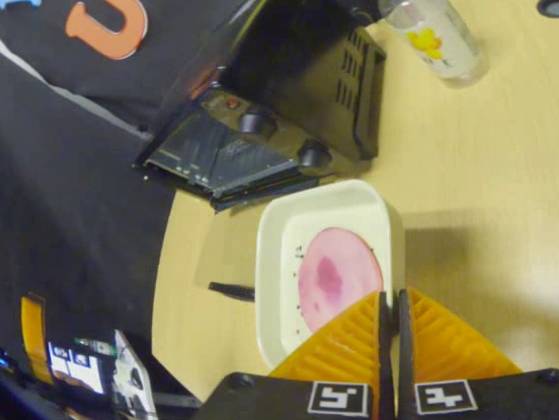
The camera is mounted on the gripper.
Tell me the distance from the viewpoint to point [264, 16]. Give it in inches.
11.1

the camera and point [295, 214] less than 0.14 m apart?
No

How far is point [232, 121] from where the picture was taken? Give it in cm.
29.4

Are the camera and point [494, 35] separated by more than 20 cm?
Yes

